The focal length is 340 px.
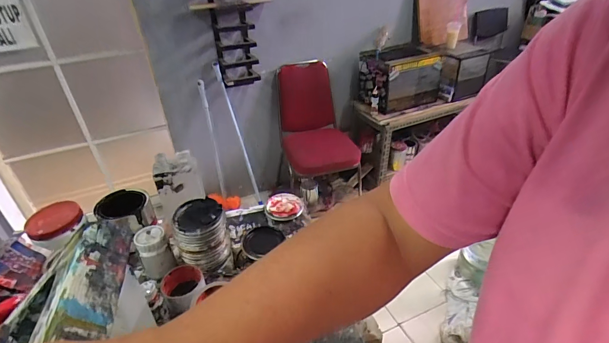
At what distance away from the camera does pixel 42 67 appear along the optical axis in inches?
66.94

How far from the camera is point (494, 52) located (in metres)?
2.505

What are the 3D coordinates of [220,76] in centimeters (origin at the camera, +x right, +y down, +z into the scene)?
(-46.2, -51.9, 187.0)

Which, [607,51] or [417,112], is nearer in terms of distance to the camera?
[607,51]

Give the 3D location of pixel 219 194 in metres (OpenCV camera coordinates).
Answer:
(-0.614, 0.167, 2.471)

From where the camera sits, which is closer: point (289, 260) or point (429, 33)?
point (289, 260)

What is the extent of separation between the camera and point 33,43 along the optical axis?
163.6cm

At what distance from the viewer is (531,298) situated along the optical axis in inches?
8.65

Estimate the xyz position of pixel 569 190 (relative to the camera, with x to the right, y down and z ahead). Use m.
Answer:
(0.160, 0.011, 0.207)

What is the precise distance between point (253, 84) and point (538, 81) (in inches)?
73.20

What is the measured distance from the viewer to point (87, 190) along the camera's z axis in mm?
2192

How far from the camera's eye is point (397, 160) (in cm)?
225.5

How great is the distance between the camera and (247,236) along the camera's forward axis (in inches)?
30.63

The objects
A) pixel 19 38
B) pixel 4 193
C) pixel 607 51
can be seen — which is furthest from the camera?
pixel 4 193

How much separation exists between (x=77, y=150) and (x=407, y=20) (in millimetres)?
2325

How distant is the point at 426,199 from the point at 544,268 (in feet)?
0.295

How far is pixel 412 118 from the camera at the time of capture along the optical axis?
221.0 cm

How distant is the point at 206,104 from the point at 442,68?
4.901 ft

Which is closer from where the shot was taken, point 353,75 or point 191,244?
point 191,244

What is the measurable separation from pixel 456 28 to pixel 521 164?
8.239ft

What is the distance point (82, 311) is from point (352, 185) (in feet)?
7.640

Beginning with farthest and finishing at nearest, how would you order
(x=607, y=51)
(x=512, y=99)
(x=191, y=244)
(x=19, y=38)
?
(x=19, y=38)
(x=191, y=244)
(x=512, y=99)
(x=607, y=51)

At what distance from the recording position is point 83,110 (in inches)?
74.50
